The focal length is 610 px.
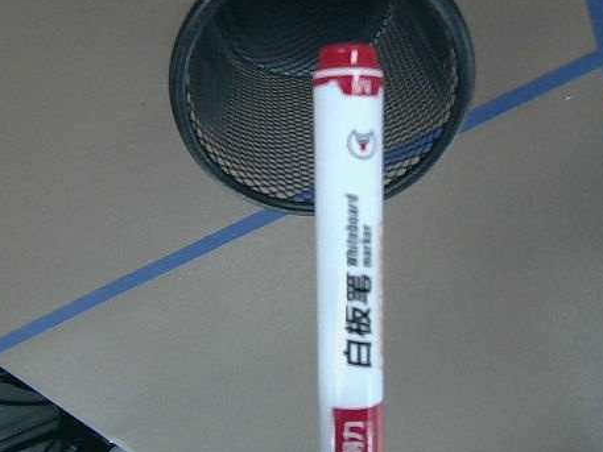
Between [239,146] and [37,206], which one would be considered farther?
[37,206]

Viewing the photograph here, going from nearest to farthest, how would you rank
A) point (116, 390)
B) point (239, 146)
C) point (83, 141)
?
point (239, 146)
point (83, 141)
point (116, 390)

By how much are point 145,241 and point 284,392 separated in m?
0.163

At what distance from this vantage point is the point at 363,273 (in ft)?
0.394

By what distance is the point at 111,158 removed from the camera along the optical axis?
305 mm

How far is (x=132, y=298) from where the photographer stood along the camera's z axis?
0.368 meters

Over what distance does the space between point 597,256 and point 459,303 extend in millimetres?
87

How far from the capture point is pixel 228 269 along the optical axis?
0.358 m

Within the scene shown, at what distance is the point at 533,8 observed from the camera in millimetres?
269

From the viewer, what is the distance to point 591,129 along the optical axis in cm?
31.3

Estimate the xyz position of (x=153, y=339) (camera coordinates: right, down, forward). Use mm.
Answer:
(-94, 72, 393)

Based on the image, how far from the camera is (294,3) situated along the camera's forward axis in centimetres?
25.7

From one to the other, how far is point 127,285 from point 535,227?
23.9cm

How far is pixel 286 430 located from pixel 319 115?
1.291 ft

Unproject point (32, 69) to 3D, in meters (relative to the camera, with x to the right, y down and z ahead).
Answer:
(-0.120, -0.070, 0.272)

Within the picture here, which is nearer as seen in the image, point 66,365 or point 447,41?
point 447,41

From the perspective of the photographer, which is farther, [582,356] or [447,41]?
[582,356]

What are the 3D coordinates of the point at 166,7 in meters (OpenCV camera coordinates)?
(-0.057, -0.093, 0.259)

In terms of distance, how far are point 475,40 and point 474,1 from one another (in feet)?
0.059

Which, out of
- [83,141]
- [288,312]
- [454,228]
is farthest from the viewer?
[288,312]

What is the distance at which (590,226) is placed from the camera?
13.95 inches

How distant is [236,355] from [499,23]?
259 mm

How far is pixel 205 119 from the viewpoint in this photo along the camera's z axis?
0.199 meters
